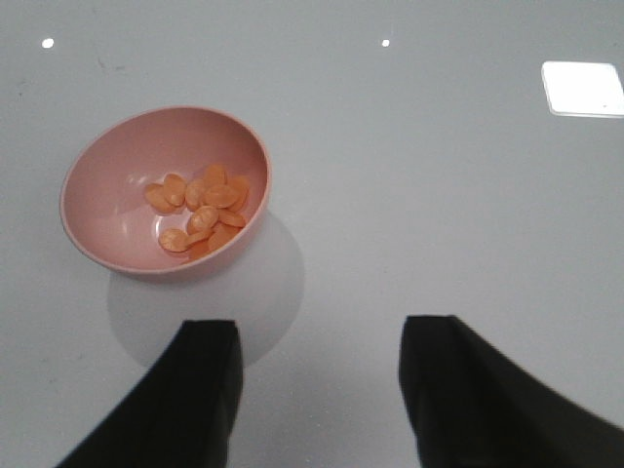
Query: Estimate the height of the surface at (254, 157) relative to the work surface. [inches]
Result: Approximately 1.5 inches
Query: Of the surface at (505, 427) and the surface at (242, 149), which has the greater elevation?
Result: The surface at (505, 427)
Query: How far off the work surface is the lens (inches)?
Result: Approximately 11.8 inches
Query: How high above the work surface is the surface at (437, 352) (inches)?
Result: Approximately 7.9 inches
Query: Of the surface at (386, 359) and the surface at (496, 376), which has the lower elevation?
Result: The surface at (386, 359)
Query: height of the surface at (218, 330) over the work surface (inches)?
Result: Approximately 7.9 inches
